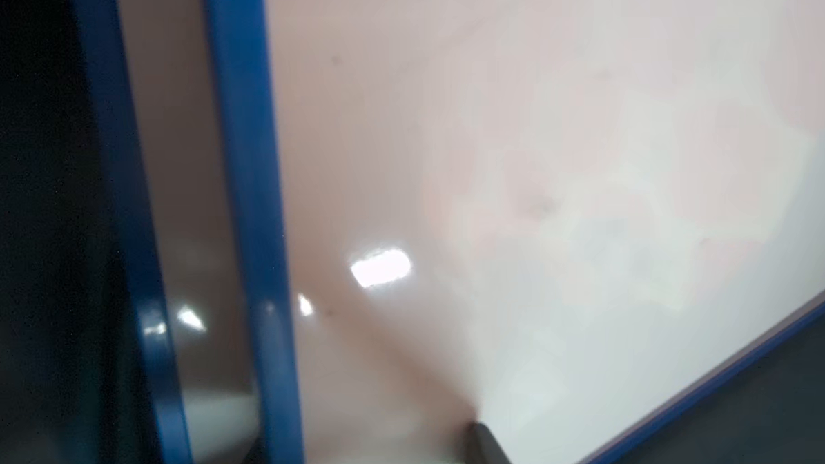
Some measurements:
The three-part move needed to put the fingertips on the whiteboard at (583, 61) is 2.7 cm to the right, 7.4 cm up and 0.2 cm back.
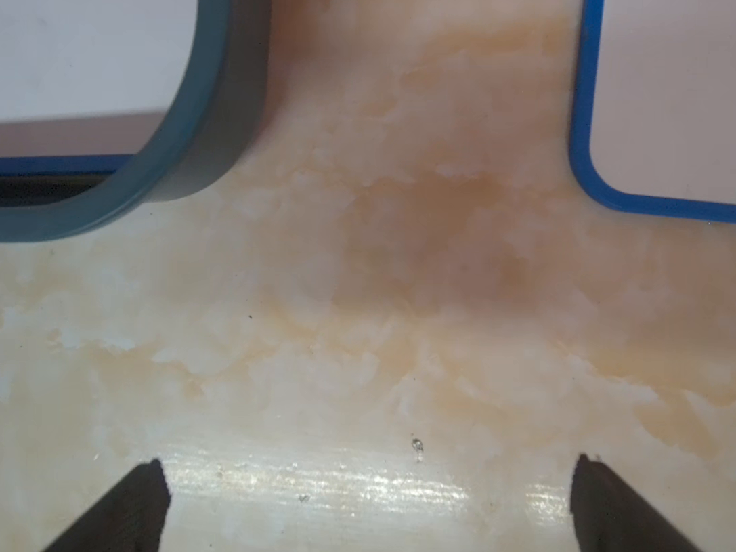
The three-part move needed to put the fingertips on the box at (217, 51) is 3.3 cm to the left, 7.7 cm up and 4.8 cm forward.
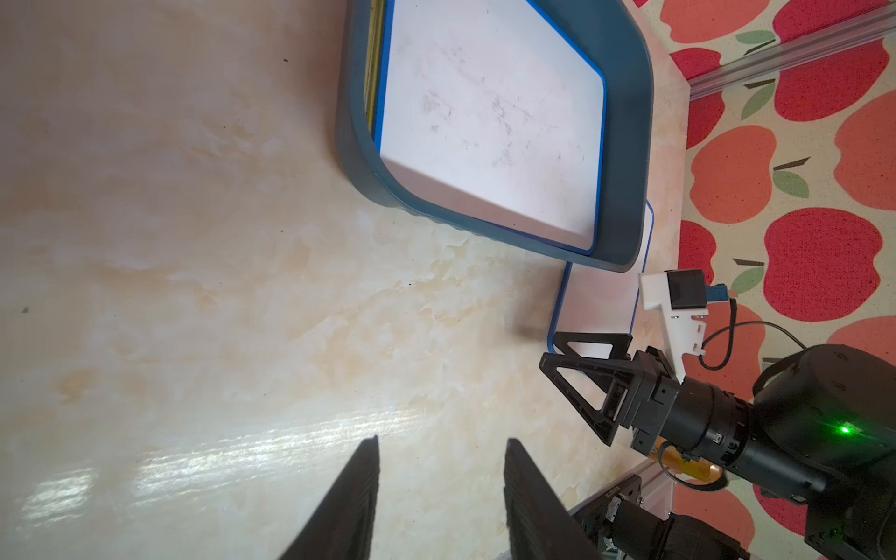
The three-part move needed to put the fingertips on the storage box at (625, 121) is 22.1 cm to the right, 7.2 cm up and 35.5 cm forward.
